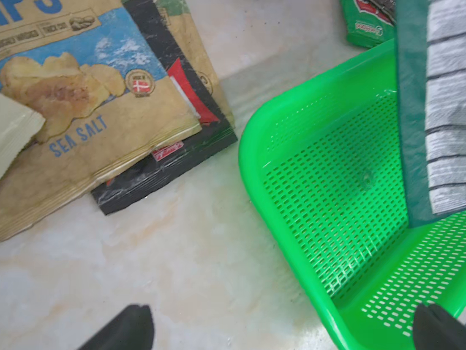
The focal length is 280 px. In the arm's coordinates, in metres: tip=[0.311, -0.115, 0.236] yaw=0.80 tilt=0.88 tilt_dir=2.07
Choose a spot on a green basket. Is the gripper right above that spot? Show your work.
Green basket: at (320, 145)
Going straight down, the gripper lands at: (201, 281)
Error right in the image ~ 0.144 m
Error up in the image ~ 0.156 m
Image right, in the arm's axes = (cos(yaw), sin(yaw)) = (cos(0.80), sin(0.80)) = (0.697, 0.717)
Image up, in the arm's axes = (-sin(yaw), cos(yaw)) = (-0.717, 0.697)
Move = error right * image right + error up * image up = 0.144 * (0.697, 0.717) + 0.156 * (-0.717, 0.697) = (-0.011, 0.212) m
Goal = tip + move = (0.311, -0.115) + (-0.011, 0.212) = (0.300, 0.097) m
Length of the move = sqrt((-0.011)**2 + 0.212**2) = 0.212 m
Lined up (within 0.02 m)? 0.212 >= 0.02, so no
